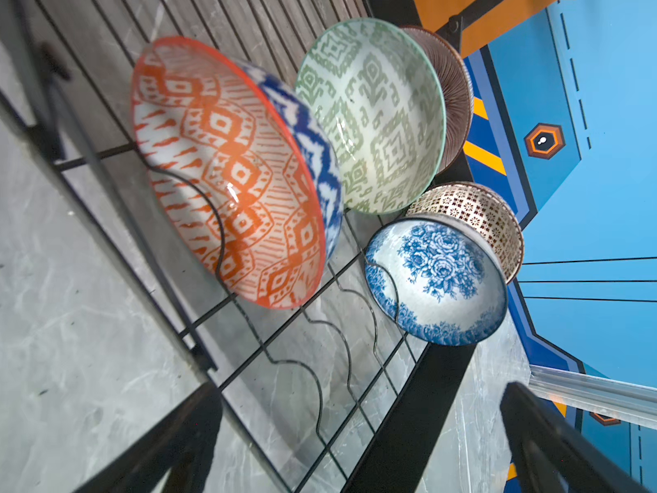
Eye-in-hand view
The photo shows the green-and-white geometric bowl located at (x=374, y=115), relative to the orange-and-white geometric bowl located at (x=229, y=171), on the right.
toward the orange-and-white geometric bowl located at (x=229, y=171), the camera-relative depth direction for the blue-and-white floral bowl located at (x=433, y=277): closer
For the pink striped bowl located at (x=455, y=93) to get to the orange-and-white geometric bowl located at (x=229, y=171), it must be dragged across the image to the left.
